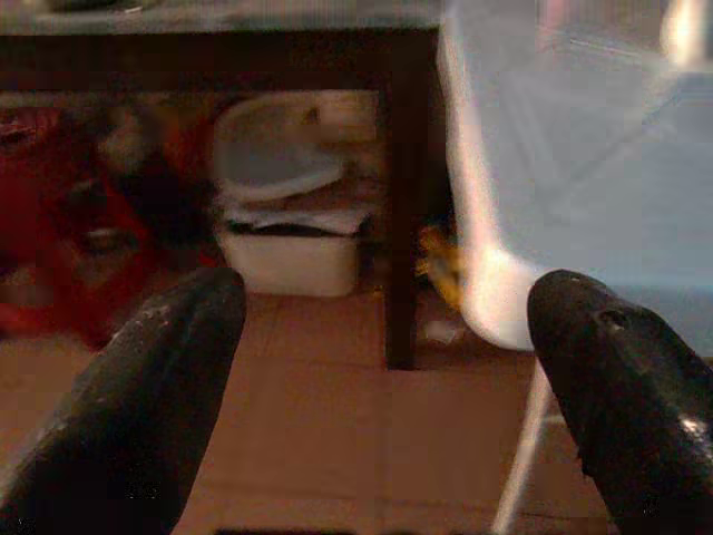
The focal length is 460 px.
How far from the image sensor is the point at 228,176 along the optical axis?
101.3cm

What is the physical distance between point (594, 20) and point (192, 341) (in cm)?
52.5

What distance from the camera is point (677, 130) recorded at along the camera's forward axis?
0.922 ft

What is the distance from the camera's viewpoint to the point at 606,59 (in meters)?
0.373

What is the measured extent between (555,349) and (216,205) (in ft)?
3.373

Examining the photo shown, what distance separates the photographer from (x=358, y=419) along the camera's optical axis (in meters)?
0.908

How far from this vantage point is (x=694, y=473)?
0.060 m

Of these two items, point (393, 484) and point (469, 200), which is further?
point (393, 484)

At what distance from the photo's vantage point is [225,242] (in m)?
1.015

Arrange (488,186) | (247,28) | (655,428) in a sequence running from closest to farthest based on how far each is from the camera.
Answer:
(655,428), (488,186), (247,28)

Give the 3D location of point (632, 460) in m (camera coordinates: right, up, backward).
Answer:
(0.040, -0.029, -0.067)

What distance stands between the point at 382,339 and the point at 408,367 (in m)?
0.092

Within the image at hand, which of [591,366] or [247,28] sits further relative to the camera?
[247,28]

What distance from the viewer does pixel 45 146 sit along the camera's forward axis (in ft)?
2.814

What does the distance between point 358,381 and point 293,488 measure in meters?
0.244

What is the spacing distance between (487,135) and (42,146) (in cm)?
91.1

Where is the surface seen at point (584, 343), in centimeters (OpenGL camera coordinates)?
(3.9, -1.4, -8.0)

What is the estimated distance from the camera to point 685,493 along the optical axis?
6.0 centimetres

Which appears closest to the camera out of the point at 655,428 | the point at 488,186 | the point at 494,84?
the point at 655,428

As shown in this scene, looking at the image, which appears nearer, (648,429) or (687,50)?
(648,429)

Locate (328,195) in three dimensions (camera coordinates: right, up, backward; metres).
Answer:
(-0.079, 0.159, -1.013)

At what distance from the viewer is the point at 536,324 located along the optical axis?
3.98 inches

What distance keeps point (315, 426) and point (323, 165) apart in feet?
1.849
